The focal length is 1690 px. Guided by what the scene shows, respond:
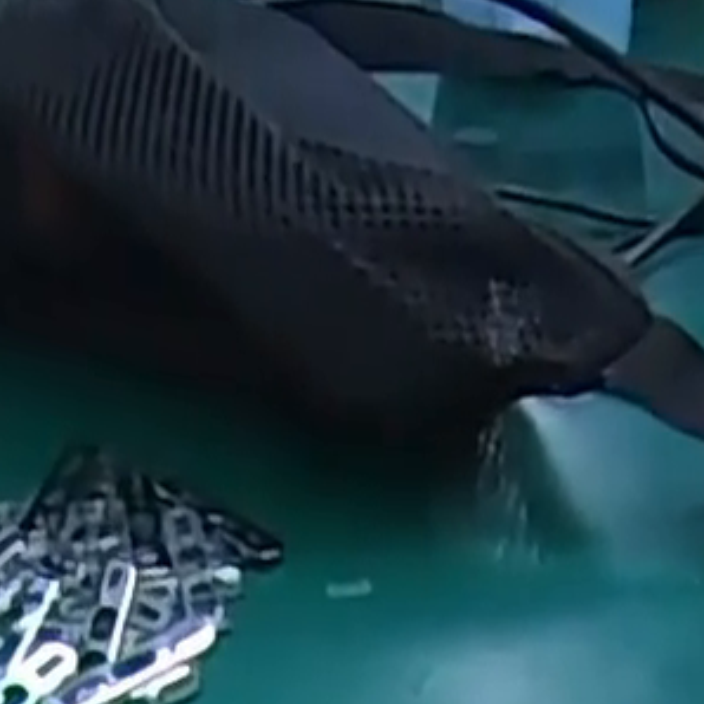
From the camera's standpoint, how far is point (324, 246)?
39.9 centimetres

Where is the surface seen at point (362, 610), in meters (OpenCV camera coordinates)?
(0.003, 0.061, 0.393)

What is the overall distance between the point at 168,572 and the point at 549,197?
0.196 meters

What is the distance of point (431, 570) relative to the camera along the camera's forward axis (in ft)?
1.367

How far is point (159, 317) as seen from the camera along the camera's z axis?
17.73 inches

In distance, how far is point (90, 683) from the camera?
1.207 feet

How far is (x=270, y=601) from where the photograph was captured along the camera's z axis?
15.57 inches

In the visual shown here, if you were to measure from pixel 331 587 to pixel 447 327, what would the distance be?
0.067 m

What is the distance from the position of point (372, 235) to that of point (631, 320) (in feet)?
0.213

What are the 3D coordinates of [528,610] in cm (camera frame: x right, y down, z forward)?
(4.2, 6.2, 40.2)

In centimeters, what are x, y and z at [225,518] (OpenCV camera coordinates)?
(-3.1, 4.1, 41.6)

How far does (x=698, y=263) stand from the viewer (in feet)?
1.747

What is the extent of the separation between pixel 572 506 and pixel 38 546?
13.4cm

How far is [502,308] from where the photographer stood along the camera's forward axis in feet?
1.327

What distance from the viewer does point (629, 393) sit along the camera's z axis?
412 millimetres

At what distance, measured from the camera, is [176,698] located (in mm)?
369

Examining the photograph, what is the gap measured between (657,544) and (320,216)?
0.370ft

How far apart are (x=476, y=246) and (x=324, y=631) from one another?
0.318 ft
